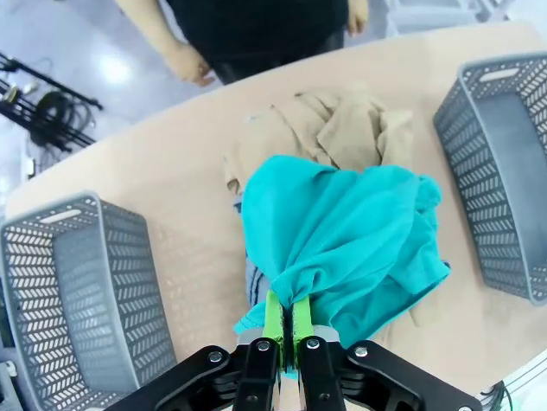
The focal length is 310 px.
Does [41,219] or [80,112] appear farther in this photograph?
[80,112]

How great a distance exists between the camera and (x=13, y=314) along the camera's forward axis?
323 millimetres

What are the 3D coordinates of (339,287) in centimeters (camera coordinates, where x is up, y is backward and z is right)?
(-4.1, -15.1, 3.3)

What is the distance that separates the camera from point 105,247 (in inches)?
12.30

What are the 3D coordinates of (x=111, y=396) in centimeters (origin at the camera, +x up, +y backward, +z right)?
(-30.8, -39.0, -26.2)

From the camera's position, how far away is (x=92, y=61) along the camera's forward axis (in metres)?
1.551

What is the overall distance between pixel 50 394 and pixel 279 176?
19.40 inches

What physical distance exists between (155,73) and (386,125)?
5.010ft

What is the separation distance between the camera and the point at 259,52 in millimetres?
562

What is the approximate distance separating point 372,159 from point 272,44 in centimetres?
37.4

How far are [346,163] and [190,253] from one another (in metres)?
0.254

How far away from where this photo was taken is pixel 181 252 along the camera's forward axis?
1.416ft

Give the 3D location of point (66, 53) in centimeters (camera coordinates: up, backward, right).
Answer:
(102.4, -159.9, -138.6)

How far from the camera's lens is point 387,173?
0.177m

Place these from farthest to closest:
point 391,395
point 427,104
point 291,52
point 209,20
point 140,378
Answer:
point 291,52
point 209,20
point 427,104
point 140,378
point 391,395

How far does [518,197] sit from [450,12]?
4.636 ft

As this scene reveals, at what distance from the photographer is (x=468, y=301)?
0.377m

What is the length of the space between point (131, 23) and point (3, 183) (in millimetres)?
1333

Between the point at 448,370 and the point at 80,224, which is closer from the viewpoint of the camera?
the point at 448,370

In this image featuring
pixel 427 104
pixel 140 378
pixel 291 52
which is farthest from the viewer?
pixel 291 52

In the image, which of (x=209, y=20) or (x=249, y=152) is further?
(x=209, y=20)

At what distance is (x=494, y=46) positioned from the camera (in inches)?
16.40

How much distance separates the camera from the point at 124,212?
383mm
